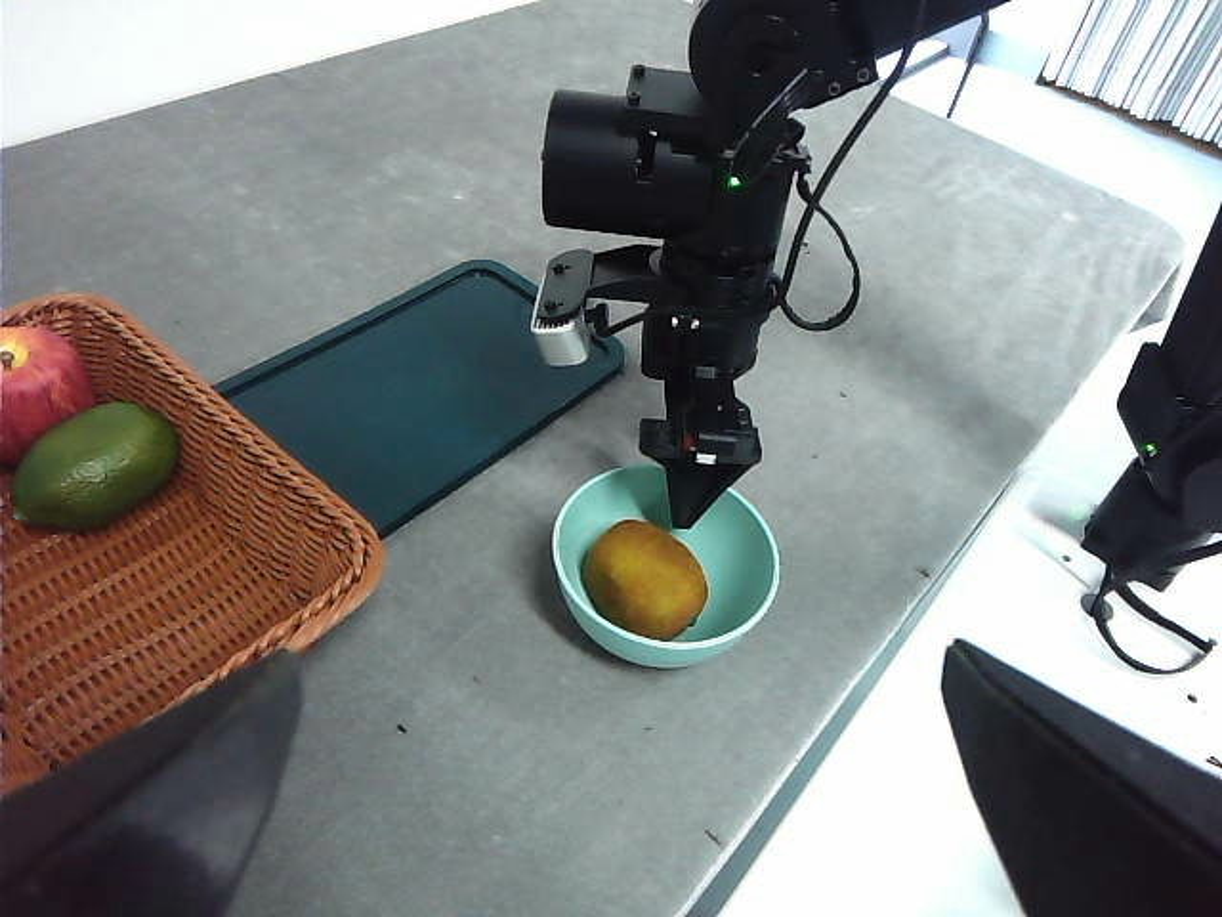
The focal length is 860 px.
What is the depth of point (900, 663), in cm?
49.2
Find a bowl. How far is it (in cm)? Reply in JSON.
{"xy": [732, 543], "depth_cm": 48.9}
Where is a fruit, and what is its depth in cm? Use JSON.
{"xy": [642, 577], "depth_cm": 45.7}
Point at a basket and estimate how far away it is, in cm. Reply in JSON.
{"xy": [243, 562], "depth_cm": 46.7}
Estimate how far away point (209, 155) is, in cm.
74.8
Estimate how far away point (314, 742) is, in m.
0.415
